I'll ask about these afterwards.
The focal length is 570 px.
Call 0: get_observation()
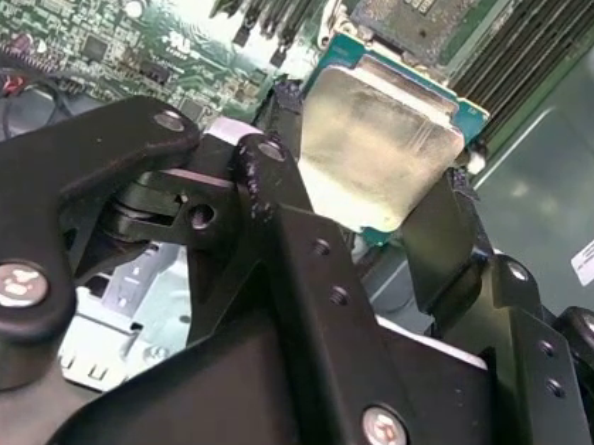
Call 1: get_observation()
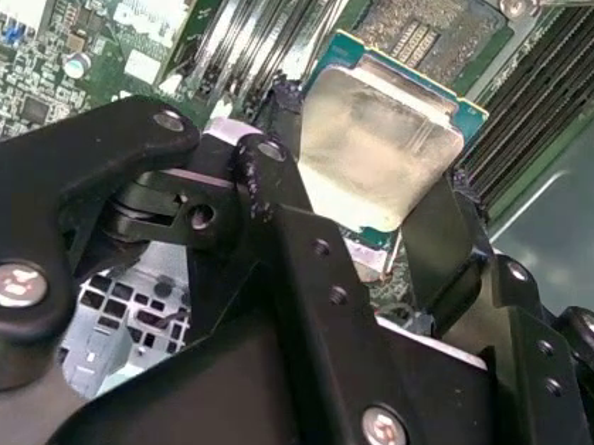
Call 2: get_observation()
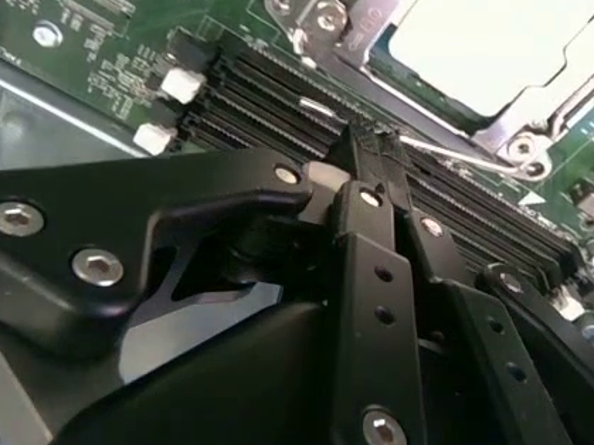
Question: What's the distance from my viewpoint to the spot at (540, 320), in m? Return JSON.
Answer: {"estimate_m": 0.106}

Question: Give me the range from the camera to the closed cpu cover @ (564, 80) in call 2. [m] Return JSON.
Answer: {"estimate_m": 0.148}

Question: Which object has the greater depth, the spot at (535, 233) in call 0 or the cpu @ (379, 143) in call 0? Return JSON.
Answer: {"estimate": "spot at (535, 233) in call 0"}

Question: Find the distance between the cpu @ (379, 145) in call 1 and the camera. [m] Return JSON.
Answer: {"estimate_m": 0.143}

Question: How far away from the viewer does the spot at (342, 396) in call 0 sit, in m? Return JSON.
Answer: {"estimate_m": 0.063}

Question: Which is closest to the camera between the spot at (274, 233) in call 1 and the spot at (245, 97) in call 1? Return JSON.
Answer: {"estimate": "spot at (274, 233) in call 1"}

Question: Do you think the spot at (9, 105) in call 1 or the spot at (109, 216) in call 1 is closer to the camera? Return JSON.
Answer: {"estimate": "spot at (109, 216) in call 1"}

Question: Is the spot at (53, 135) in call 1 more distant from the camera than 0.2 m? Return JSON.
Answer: {"estimate": false}

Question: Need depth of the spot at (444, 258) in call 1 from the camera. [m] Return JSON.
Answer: {"estimate_m": 0.133}

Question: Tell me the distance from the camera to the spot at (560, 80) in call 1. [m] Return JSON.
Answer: {"estimate_m": 0.233}

